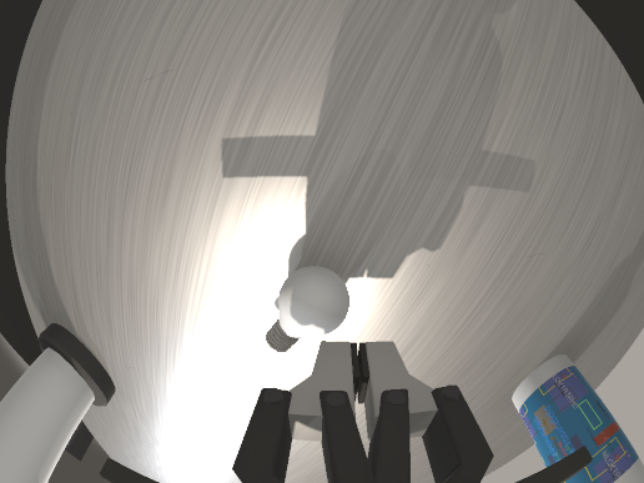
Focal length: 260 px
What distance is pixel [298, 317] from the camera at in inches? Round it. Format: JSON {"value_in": 3}
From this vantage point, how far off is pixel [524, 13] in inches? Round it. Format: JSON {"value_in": 2}
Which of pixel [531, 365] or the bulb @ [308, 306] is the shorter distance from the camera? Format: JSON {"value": "bulb @ [308, 306]"}
